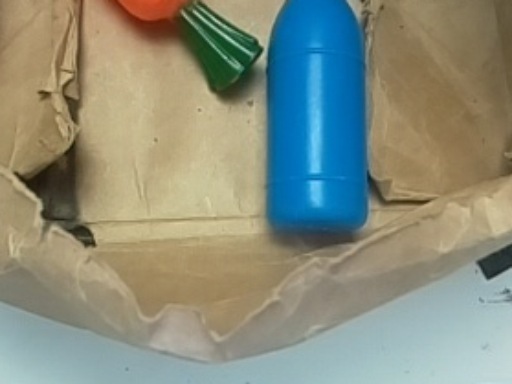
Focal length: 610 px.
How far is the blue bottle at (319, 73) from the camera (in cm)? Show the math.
Actual size ≈ 3.2 cm
Edge pixels: (267, 73), (364, 73)
Size in the image = 364 − 267 = 97 px
Depth = focal length × actual size ÷ size in the image = 610 × 3.2 ÷ 97 = 20.1 cm
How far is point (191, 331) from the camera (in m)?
0.078
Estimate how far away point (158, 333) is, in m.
0.078
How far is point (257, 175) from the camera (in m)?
0.211
